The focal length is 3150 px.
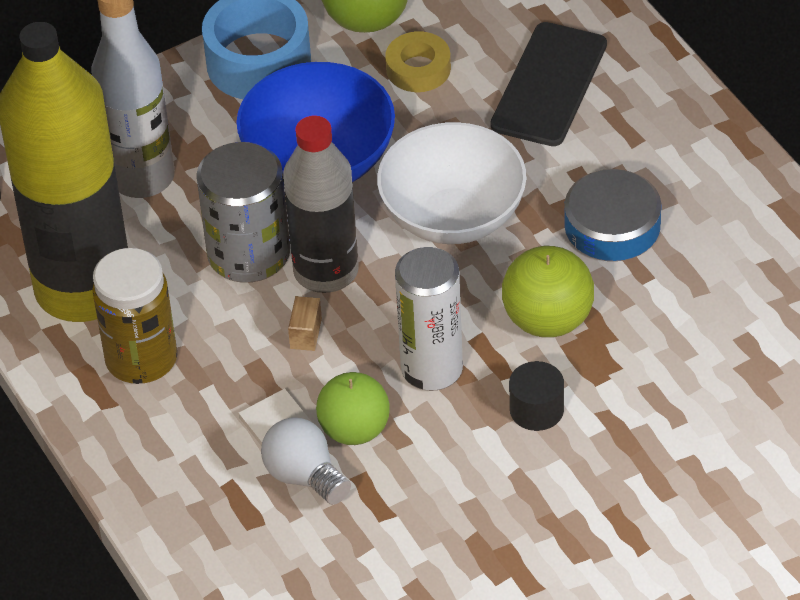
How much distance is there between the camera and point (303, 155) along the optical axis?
2.652 metres

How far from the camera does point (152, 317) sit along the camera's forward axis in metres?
2.639

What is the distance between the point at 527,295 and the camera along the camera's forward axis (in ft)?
8.762

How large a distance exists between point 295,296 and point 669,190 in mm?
359

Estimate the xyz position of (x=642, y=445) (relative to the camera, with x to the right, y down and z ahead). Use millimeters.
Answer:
(203, 122, 2641)

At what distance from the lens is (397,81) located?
291.1 cm

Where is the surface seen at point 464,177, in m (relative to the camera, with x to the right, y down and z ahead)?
(0.058, -0.110, 2.833)

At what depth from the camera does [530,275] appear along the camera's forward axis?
105.24 inches

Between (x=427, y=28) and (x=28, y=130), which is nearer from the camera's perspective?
(x=28, y=130)

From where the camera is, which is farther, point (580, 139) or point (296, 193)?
point (580, 139)

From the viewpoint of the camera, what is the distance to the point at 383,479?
262.9cm

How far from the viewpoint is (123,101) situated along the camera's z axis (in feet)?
9.006

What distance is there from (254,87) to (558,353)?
38.5 cm

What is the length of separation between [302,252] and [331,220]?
0.173 ft

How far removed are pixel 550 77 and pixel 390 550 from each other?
543 millimetres

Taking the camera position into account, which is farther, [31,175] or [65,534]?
[65,534]

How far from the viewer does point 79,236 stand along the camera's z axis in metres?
2.667
